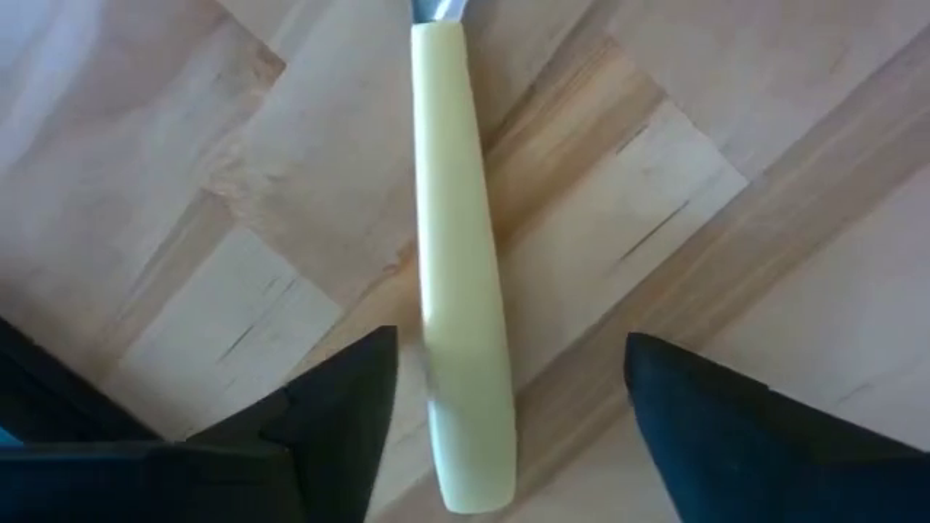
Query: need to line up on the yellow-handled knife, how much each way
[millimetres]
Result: left by 12, up by 23
